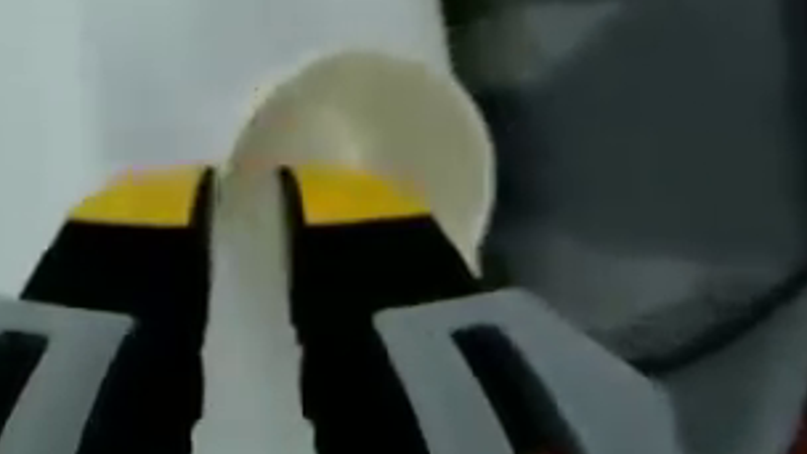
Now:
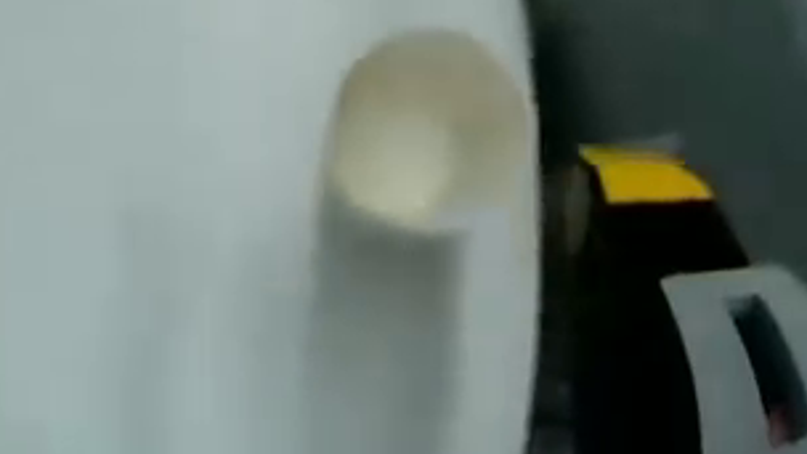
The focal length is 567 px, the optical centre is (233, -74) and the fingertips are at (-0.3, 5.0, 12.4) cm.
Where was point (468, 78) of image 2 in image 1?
[397, 93]
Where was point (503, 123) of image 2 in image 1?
[444, 137]
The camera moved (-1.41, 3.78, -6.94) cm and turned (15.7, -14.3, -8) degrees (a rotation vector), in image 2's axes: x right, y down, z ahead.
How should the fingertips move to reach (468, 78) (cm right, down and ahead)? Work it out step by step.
Match in image 1: (397, 93)
Lens distortion: significant, but it mostly cancels in the depth
Corrected for the turn = (397, 93) rotated by (-15.7, 14.3, 8) degrees = (560, 357)
Parallax in y = 357 − 78 = 279 px
Pixels from centre = 357 − (-74) = 431 px
Depth = (focal length × move down − pixels from centre × move ahead) ÷ parallax = (567 × 3.78 − 431 × (-6.94)) ÷ 279 = (2143.26 − (-2991.14)) ÷ 279 = 5134.4 ÷ 279 = 18.4 cm
Right of the camera ≈ 8.3 cm
Down from the camera ≈ 5.4 cm
Offset = (right, down, depth) − fingertips = (8.3, 5.4, 18.4) − (-0.3, 5.0, 12.4) = (8.6, 0.4, 6.0) cm
Is that point where the fingertips would close? no
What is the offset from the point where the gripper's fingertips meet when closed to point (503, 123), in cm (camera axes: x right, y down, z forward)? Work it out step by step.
Match in image 1: (444, 137)
Lens distortion: significant, but it mostly cancels in the depth
Corrected for the turn = (444, 137) rotated by (-15.7, 14.3, 8) degrees = (629, 443)
Parallax in y = 443 − 123 = 320 px
Pixels from centre = 443 − (-74) = 517 px
Depth = (focal length × move down − pixels from centre × move ahead) ÷ parallax = (567 × 3.78 − 517 × (-6.94)) ÷ 320 = (2143.26 − (-3587.98)) ÷ 320 = 5731.24 ÷ 320 = 17.9 cm
Right of the camera ≈ 9.7 cm
Down from the camera ≈ 7.1 cm
Offset = (right, down, depth) − fingertips = (9.7, 7.1, 17.9) − (-0.3, 5.0, 12.4) = (10.0, 2.1, 5.5) cm
Is that point where the fingertips would close? no
